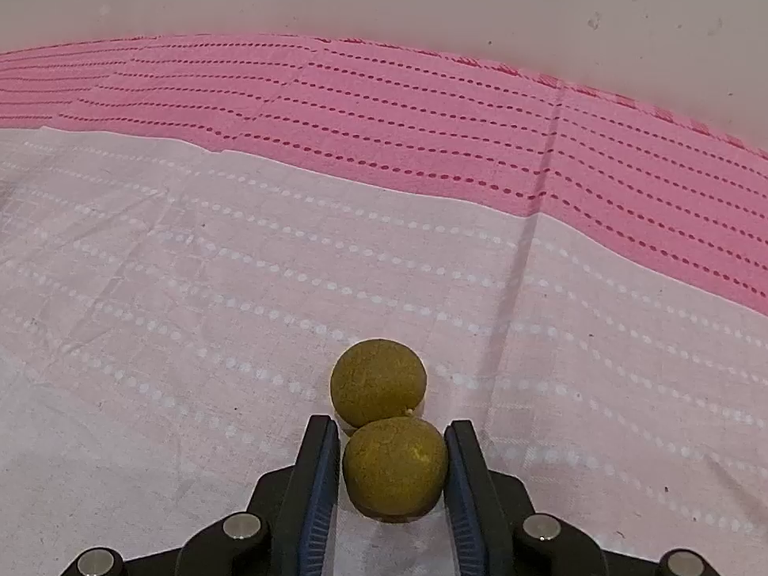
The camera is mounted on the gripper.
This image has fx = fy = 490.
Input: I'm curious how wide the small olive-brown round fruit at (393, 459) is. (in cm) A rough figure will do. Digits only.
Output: 2
